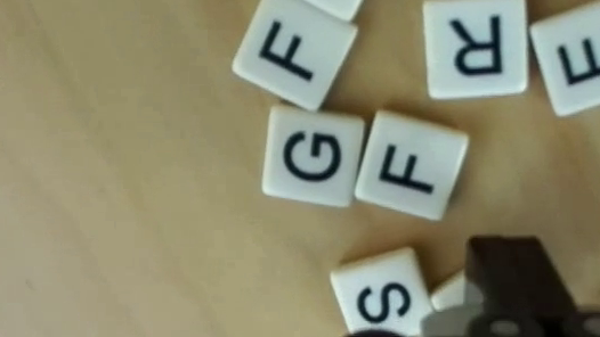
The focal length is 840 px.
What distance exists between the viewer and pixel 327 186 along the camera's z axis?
16.8cm

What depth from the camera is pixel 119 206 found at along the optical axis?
18.0 cm

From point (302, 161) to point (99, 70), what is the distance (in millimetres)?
45

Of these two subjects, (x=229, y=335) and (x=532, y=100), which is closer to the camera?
(x=532, y=100)

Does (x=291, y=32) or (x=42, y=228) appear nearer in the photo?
(x=291, y=32)

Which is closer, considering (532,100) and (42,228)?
(532,100)

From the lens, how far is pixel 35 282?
18.8 cm

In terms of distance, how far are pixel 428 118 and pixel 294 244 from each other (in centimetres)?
3.9

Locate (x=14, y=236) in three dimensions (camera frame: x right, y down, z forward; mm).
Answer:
(-61, 15, 185)

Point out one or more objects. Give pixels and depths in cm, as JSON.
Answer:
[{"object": "mostly hidden tile", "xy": [451, 293], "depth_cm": 17.3}]

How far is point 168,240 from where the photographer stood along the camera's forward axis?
181 mm

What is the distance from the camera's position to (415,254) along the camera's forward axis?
6.78 inches

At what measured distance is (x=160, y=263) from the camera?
18.2 centimetres

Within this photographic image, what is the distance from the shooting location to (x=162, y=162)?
175mm

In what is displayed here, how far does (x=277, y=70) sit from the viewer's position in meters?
0.161

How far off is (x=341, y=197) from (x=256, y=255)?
2.4 cm

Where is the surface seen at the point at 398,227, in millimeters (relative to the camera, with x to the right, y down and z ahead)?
(21, 12, 173)
